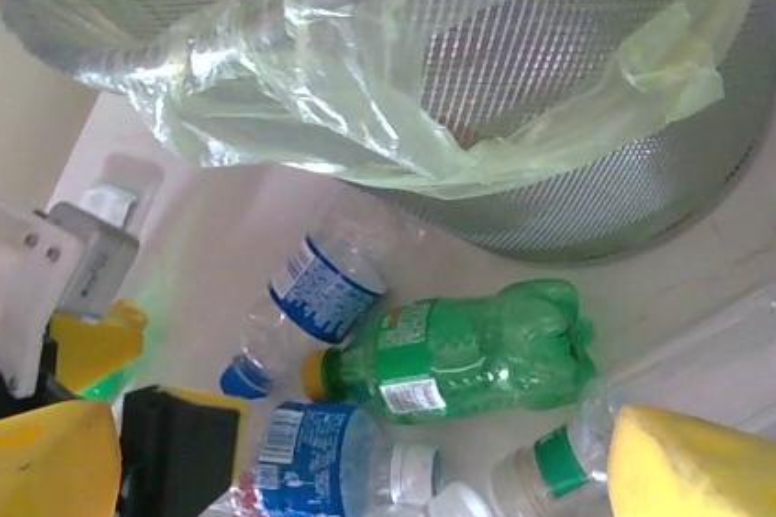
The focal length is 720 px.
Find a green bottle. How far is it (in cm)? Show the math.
Position in the image: (437, 360)
Endpoints: (440, 300), (453, 416)
Size in pixels = sqrt((453 - 440)^2 + (416 - 300)^2) = 117 px
Physical size ≈ 5.7 cm
Depth = focal length * physical size / size in pixels = 720 * 5.7 / 117 = 35.1 cm
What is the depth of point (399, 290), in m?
0.442
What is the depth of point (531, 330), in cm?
33.8
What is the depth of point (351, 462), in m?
0.365
